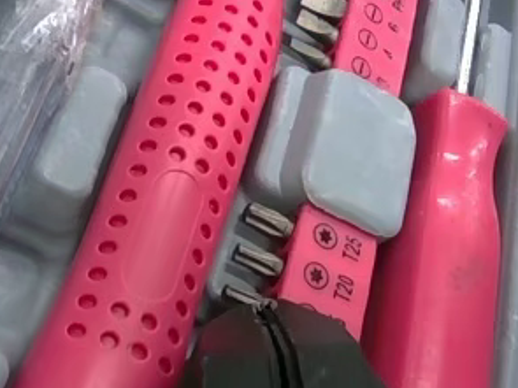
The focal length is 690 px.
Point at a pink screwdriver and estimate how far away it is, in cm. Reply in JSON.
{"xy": [100, 369], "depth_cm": 9.0}
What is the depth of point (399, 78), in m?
0.133
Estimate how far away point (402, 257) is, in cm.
11.8
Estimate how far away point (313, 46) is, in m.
0.133
